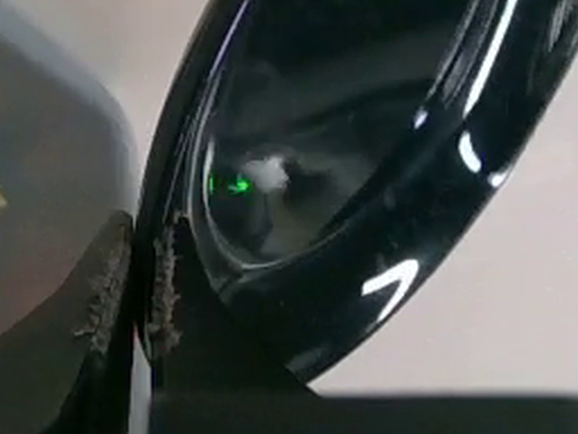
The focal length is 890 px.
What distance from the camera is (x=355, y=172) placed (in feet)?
0.686

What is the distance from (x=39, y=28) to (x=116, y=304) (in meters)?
0.523

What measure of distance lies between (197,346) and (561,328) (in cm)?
92.8

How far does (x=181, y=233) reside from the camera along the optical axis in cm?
13.0

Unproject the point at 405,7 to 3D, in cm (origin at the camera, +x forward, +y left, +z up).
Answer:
(19.3, -2.5, 4.5)

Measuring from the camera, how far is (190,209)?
0.496 ft

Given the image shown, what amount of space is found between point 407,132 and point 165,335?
134 millimetres

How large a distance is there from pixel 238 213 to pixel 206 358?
94 mm

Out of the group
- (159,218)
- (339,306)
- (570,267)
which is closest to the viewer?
(159,218)

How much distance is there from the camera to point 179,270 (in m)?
0.114

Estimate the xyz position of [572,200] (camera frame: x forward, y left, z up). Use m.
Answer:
(0.986, -0.298, 0.021)

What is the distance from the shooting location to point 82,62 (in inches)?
25.58

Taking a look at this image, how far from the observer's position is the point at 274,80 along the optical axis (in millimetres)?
171

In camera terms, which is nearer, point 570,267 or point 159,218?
point 159,218

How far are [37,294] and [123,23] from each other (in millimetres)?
235

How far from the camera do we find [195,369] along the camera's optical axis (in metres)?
0.083

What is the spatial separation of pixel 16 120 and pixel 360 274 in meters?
0.522

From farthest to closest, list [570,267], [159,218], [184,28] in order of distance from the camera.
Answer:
[570,267]
[184,28]
[159,218]

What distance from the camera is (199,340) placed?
91mm

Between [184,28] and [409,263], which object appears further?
[184,28]

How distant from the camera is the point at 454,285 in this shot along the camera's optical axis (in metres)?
1.000

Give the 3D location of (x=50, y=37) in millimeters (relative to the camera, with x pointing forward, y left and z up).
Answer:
(602, 168, 126)
